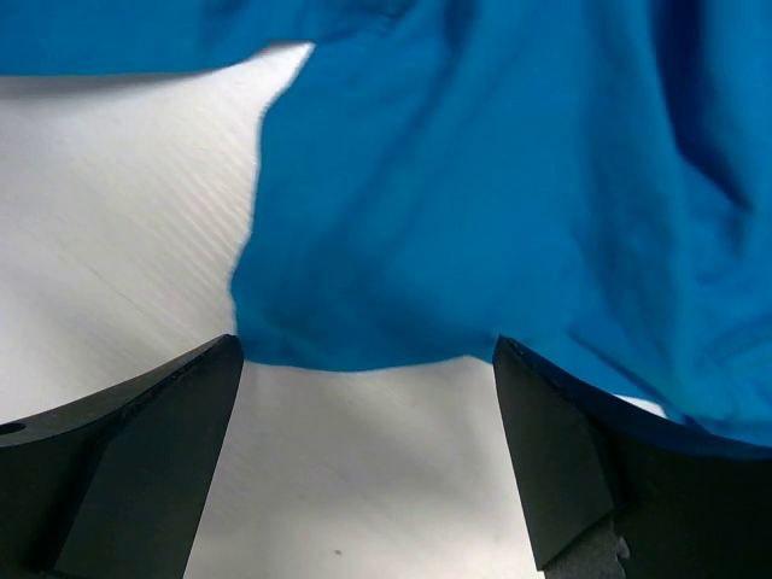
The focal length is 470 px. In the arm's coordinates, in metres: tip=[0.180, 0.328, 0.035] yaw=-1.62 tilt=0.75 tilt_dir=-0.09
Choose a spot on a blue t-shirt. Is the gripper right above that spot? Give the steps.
Blue t-shirt: pixel (537, 171)
Going straight down, the gripper lands at: (366, 336)
Error right in the picture ≈ 0.056 m
Error up in the picture ≈ 0.057 m
Picture right, in the arm's axes = (cos(yaw), sin(yaw)) = (cos(-1.62), sin(-1.62)) = (-0.049, -0.999)
Picture up, in the arm's axes = (-sin(yaw), cos(yaw)) = (0.999, -0.049)
Move = error right × picture right + error up × picture up = 0.056 × (-0.049, -0.999) + 0.057 × (0.999, -0.049) = (0.054, -0.059) m
Target = tip + move = (0.180, 0.328) + (0.054, -0.059) = (0.234, 0.269) m
Distance to move = √(0.054² + (-0.059)²) = 0.080 m
Lined up (within 0.02 m)? 0.080 ≥ 0.02, so no
